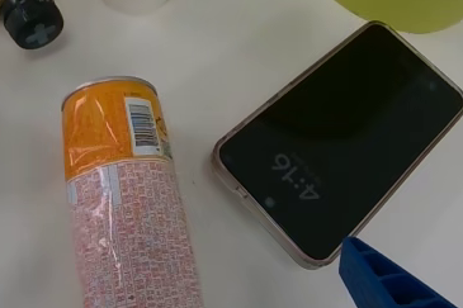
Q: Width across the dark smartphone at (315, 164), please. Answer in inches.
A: Probably around 3.1 inches.
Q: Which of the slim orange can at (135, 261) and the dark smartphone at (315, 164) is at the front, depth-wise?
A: The slim orange can, it seems.
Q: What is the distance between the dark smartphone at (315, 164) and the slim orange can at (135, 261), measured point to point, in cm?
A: Just about 11.1 centimetres.
